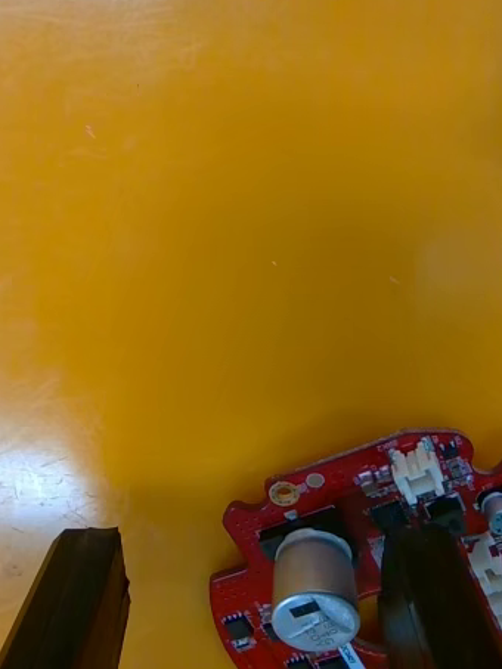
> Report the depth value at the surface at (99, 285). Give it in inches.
~4 inches.
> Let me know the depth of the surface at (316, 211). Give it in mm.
~103 millimetres.
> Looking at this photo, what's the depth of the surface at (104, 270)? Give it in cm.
~10 centimetres.
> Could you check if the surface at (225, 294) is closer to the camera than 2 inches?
No.
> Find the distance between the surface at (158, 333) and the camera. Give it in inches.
~4 inches.
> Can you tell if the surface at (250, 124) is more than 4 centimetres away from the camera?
Yes.
